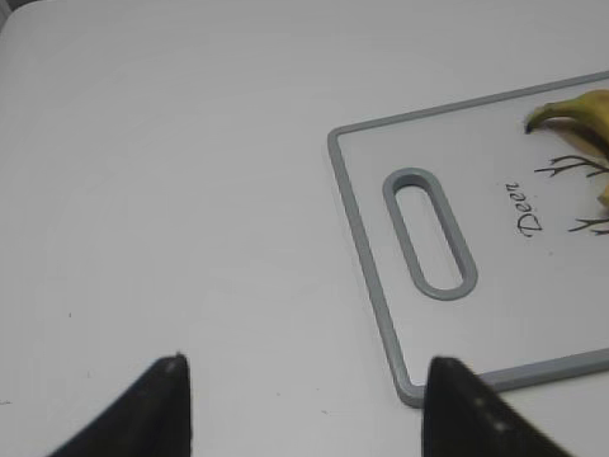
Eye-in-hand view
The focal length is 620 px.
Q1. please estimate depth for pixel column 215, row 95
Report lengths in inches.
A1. around 21.7 inches

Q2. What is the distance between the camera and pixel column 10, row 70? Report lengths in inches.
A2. around 24.4 inches

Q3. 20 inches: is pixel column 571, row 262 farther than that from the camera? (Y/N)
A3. N

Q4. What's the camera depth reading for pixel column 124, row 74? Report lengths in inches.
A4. around 23.3 inches

